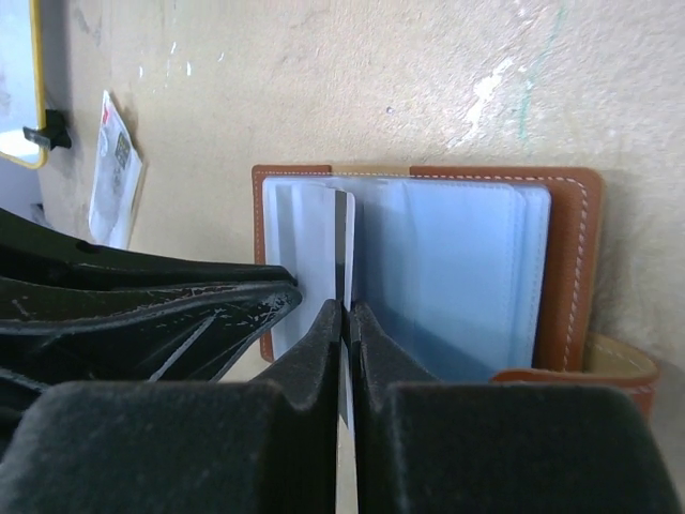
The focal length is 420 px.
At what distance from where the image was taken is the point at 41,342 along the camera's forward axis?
13.2 cm

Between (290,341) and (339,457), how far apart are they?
0.115 metres

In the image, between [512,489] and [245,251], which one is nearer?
[512,489]

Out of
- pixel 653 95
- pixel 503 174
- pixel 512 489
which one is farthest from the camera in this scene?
pixel 503 174

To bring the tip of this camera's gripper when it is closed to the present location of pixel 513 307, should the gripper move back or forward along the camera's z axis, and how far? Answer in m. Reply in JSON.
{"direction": "back", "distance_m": 0.036}

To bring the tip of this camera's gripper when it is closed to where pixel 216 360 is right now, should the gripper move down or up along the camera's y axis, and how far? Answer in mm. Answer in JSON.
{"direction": "down", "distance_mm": 25}

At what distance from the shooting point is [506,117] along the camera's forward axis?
0.119m

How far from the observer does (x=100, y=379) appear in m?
0.154

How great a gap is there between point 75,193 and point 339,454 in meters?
0.510

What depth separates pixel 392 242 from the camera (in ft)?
0.464

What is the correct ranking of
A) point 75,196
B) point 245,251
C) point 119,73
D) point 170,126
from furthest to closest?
point 75,196, point 119,73, point 170,126, point 245,251

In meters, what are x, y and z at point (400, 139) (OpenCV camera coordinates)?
(0.018, -0.043, 0.146)

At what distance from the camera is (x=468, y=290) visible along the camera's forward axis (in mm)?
123

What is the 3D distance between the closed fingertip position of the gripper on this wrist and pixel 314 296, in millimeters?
31

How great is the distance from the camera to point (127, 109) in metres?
0.316

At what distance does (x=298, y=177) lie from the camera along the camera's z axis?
180 millimetres

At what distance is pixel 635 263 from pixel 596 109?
40 mm

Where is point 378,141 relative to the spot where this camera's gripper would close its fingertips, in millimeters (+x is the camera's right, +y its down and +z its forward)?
(12, -60, 4)

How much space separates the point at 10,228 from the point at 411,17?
0.152m

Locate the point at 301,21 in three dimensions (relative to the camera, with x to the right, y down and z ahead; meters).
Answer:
(-0.020, -0.098, 0.169)

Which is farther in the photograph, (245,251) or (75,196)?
(75,196)

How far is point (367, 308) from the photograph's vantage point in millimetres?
131

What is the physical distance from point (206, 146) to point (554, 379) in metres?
0.217

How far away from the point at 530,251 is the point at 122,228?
0.356 m

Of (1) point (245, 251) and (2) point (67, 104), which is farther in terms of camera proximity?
(2) point (67, 104)

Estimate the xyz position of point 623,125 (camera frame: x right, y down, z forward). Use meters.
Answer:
(0.066, -0.033, 0.100)

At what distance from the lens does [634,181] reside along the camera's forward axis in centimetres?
10.1
